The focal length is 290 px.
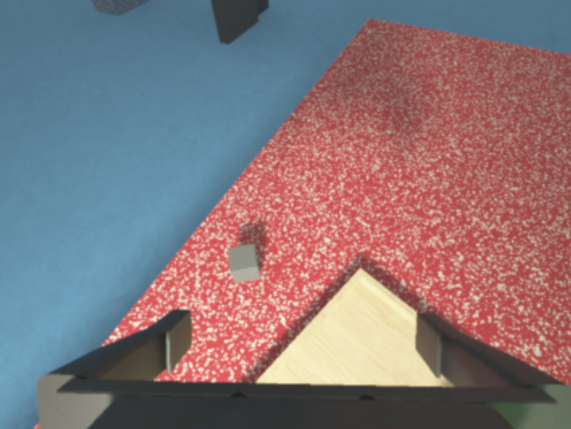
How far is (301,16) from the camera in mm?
2160

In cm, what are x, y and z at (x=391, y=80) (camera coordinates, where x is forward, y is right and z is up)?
(52.6, 19.4, 24.3)

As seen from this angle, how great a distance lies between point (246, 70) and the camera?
5.722 feet

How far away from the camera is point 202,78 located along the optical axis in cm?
171.0

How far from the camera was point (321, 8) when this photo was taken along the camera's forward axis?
2.233 metres

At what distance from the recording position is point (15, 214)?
1179 mm

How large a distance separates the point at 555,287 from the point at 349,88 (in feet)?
1.345

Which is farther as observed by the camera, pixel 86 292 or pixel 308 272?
pixel 86 292

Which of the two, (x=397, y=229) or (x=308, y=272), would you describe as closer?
(x=308, y=272)

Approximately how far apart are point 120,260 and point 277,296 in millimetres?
928

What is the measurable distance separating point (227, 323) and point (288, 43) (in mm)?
2040

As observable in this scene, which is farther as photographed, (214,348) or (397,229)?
(397,229)

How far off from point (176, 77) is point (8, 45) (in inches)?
51.05

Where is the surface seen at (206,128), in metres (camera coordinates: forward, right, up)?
(1.442, -0.381, 0.415)

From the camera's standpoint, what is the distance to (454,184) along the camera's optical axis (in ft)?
1.231

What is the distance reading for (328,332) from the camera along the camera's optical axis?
27.3 cm

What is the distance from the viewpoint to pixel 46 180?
4.199 feet

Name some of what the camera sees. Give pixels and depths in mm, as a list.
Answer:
- cube (243, 264): 293 mm
